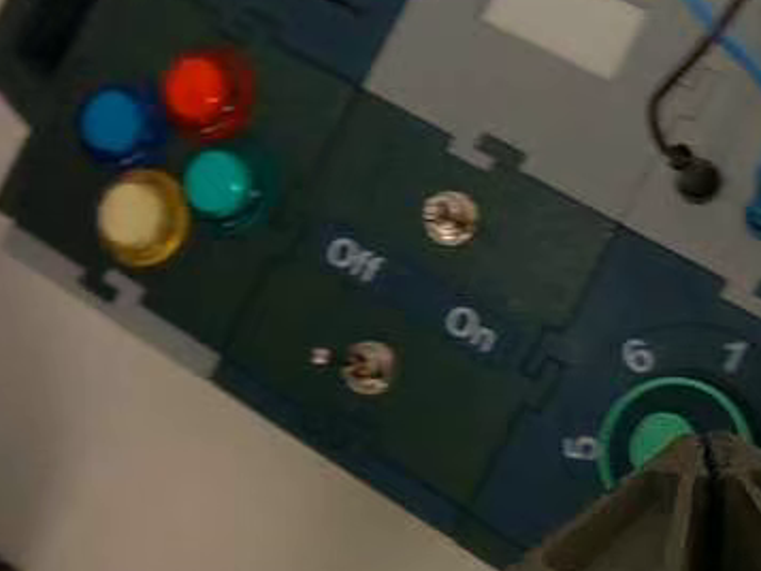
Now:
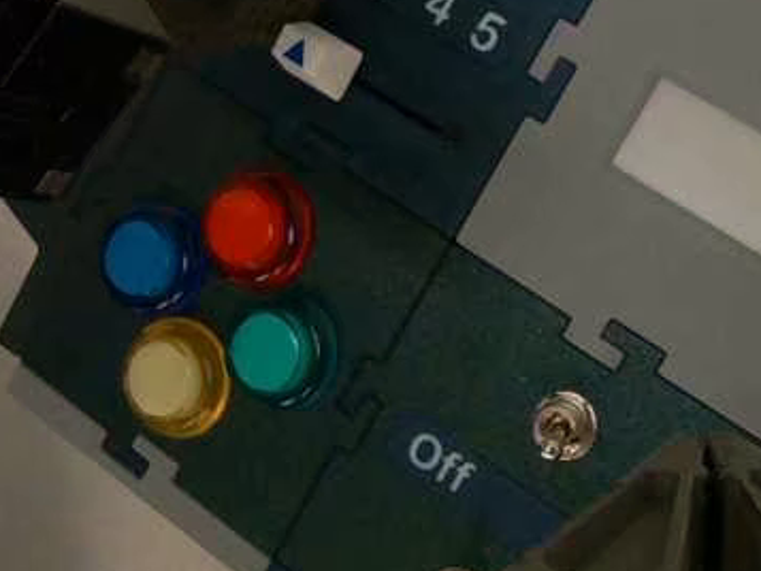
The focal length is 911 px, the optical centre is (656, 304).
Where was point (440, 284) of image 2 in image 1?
[350, 120]
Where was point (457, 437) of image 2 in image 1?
[368, 238]
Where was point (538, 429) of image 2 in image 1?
[431, 223]
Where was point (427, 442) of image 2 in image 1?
[343, 244]
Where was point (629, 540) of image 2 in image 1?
on the gripper
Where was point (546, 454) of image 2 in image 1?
[439, 242]
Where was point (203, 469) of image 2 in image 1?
[163, 290]
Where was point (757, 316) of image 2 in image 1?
[594, 119]
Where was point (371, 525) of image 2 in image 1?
[301, 316]
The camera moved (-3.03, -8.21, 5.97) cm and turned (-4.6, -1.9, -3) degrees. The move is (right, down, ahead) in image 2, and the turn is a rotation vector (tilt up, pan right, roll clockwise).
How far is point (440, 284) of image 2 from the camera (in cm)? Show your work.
In image 1: (350, 120)
Lens distortion: small
Corrected for the turn = (350, 120) rotated by (4.6, 1.9, 3) degrees = (389, 30)
Disparity in y = 30 - 284 = -254 px
Pixels from centre = 30 - 304 = -274 px
Depth = (focal length * move down - pixels from centre * move ahead) / disparity = (911 * (-8.21) - (-274) * 5.97) / (-254) = (-7479.31 - (-1635.78)) / (-254) = -5843.53 / (-254) = 23.0 cm
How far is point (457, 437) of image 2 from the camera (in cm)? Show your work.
In image 1: (368, 238)
Lens distortion: small
Corrected for the turn = (368, 238) rotated by (4.6, 1.9, 3) degrees = (404, 151)
Disparity in y = 151 - 437 = -286 px
Pixels from centre = 151 - 304 = -153 px
Depth = (focal length * move down - pixels from centre * move ahead) / disparity = (911 * (-8.21) - (-153) * 5.97) / (-286) = (-7479.31 - (-913.41)) / (-286) = -6565.9 / (-286) = 23.0 cm
